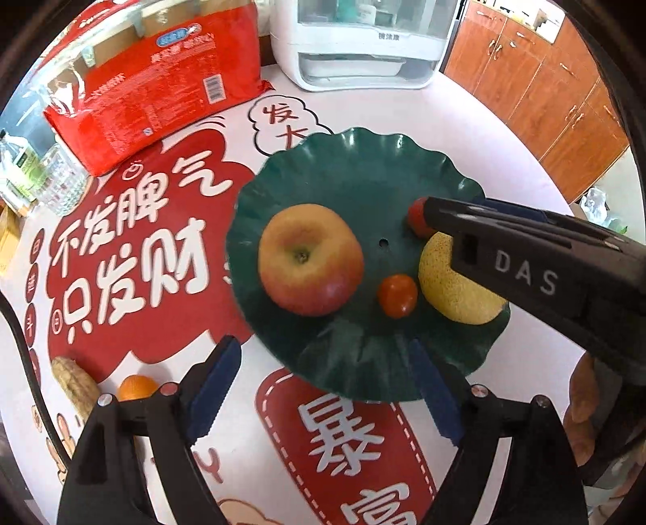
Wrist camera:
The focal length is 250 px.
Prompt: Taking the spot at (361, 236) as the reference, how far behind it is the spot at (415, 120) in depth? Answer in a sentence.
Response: It's 80 millimetres farther away.

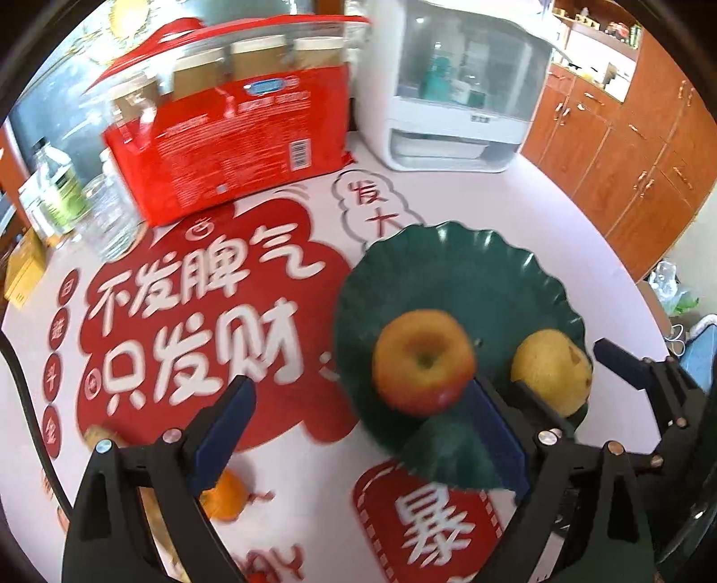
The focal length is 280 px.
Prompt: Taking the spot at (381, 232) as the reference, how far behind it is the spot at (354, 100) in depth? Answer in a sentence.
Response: It's 52 millimetres farther away.

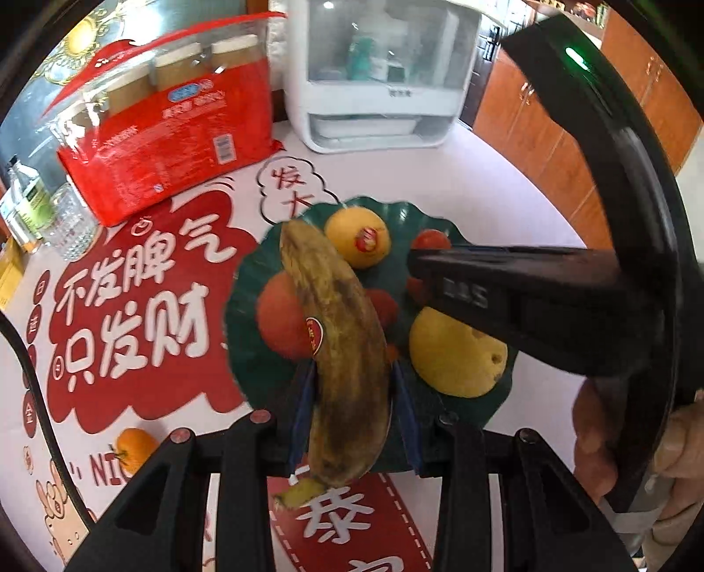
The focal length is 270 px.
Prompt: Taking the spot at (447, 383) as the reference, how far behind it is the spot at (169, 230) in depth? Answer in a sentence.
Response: It's 105 millimetres farther away.

